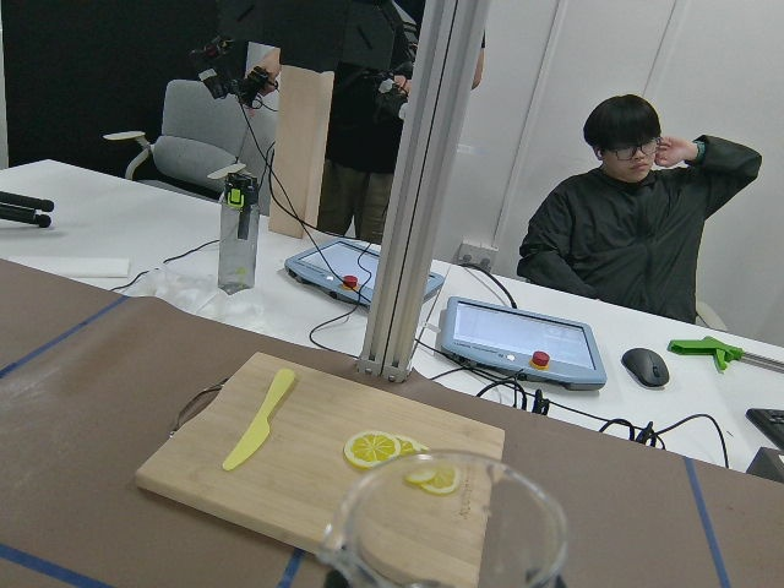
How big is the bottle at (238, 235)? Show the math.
Actual size ~ 22.3 cm
Edges: (236, 291), (241, 174)
Size in the image = sqrt((241 - 236)**2 + (291 - 174)**2) = 117 px
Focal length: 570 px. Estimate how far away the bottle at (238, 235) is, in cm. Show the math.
Distance from the camera = focal length * actual size / size in the image = 570 * 22.3 / 117 = 108.6 cm
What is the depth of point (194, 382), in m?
0.684
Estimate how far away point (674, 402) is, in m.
1.027
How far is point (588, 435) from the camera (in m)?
0.724
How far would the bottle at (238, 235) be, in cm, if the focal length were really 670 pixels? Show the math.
Distance from the camera = focal length * actual size / size in the image = 670 * 22.3 / 117 = 127.7 cm
